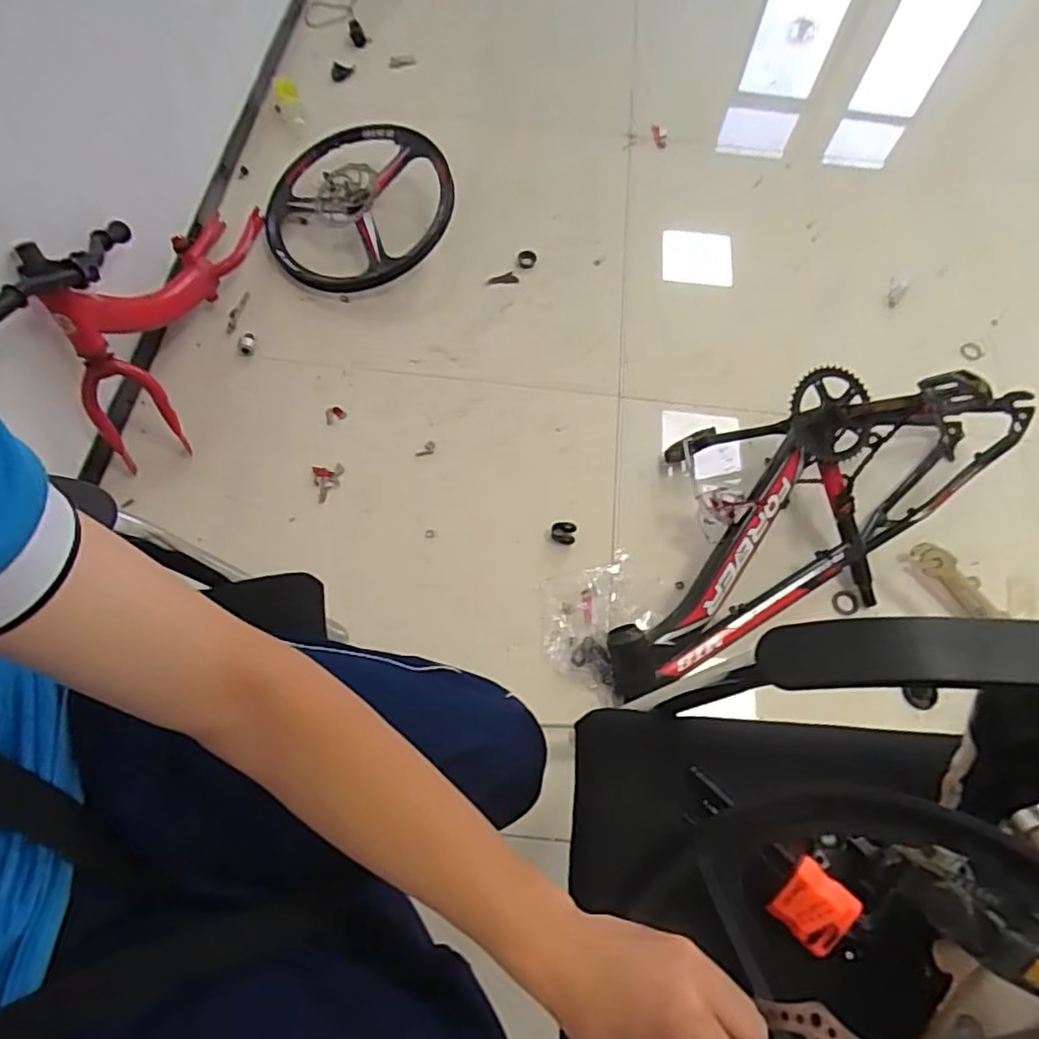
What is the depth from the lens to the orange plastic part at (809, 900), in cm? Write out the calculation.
Edge pixels: (786, 881), (848, 935)
Real size across the line of sight ≈ 6.5 cm
Apparent size = √((848 − 786)² + (935 − 881)²) = 82 px
Focal length ≈ 630 px
Depth = focal length × real size ÷ apparent size = 630 × 6.5 ÷ 82 = 49.9 cm
